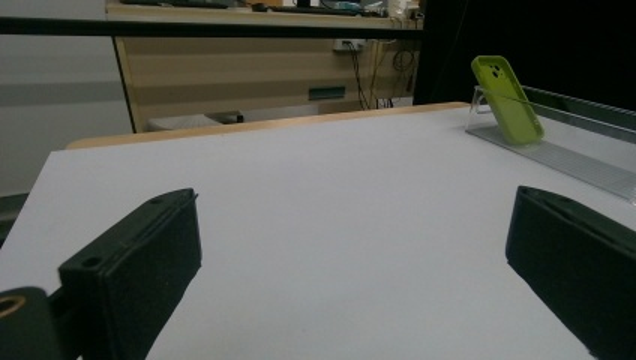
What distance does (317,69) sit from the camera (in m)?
1.59

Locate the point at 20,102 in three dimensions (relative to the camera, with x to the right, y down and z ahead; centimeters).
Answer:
(-103.5, -26.9, 112.2)

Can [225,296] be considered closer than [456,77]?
Yes

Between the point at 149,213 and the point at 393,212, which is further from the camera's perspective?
the point at 393,212

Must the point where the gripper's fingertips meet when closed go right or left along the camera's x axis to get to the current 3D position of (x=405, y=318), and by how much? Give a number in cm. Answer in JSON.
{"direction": "right", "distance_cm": 4.5}

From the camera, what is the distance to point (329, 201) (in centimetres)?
32.2

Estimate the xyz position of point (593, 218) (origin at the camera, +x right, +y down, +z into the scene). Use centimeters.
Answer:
(6.3, 0.9, 7.4)

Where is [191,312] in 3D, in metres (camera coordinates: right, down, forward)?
(-0.079, 0.082, 0.200)

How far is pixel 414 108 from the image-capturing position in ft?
2.18

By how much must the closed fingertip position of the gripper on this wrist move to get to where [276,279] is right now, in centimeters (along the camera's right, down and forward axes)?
(-3.9, 6.2, 11.4)

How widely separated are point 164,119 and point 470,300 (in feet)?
4.88

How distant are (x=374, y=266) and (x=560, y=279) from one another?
17.2cm

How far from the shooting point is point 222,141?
1.440 ft

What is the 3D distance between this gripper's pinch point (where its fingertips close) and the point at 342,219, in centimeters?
18.4

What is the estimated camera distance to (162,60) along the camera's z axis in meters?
1.28

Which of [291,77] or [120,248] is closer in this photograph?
[120,248]

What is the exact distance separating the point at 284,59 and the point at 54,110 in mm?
915

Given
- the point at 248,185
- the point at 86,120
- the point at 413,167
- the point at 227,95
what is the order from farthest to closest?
the point at 227,95, the point at 86,120, the point at 413,167, the point at 248,185

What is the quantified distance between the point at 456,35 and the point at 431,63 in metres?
0.18

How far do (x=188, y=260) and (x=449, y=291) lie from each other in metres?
0.20

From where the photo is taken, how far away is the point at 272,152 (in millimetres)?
419

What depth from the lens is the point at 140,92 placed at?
1.30 meters

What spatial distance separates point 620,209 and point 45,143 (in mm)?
1605

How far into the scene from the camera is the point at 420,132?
0.51 metres

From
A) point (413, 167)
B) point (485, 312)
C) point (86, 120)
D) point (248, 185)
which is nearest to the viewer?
point (485, 312)

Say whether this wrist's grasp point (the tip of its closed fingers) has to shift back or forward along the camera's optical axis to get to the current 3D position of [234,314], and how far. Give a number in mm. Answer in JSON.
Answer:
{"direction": "forward", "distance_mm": 88}

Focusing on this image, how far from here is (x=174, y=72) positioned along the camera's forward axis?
1.32 m
